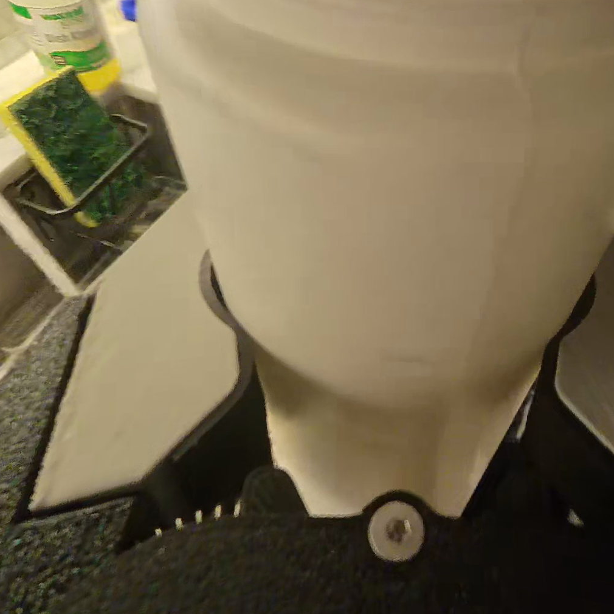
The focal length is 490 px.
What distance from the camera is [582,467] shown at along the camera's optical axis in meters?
0.07

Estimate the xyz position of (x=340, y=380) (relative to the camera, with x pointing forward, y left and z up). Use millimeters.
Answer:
(76, -6, -10)

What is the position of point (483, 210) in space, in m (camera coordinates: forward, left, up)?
(0.045, -0.018, 0.010)

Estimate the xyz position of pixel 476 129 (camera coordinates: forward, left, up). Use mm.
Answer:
(39, -15, 16)

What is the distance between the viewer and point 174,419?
0.249 ft

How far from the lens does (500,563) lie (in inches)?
2.04

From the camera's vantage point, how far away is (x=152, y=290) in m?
0.10

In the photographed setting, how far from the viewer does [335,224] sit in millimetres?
50

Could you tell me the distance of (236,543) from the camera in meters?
0.06

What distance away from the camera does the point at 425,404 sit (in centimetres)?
7.8

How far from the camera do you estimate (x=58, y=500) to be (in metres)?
0.07

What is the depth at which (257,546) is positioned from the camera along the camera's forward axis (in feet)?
0.19
